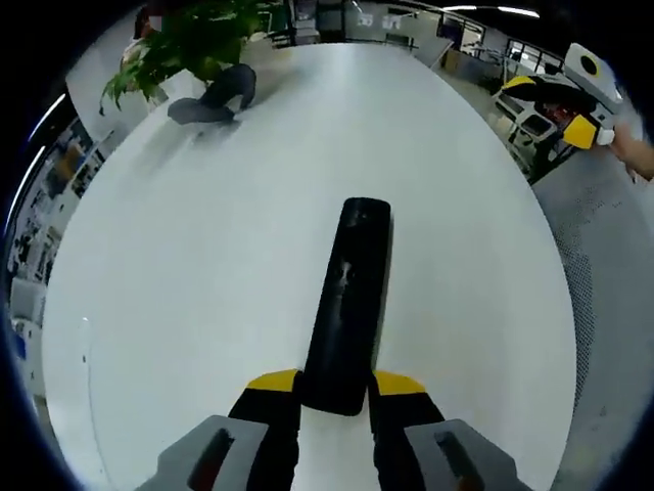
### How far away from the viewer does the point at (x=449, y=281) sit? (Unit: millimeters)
148 mm

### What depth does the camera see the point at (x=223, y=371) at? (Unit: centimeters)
12.4 cm

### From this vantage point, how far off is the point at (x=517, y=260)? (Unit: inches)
6.0 in

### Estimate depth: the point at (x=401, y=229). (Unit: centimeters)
16.8 cm

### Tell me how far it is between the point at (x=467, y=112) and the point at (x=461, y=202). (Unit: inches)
11.2 in

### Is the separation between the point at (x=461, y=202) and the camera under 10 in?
yes

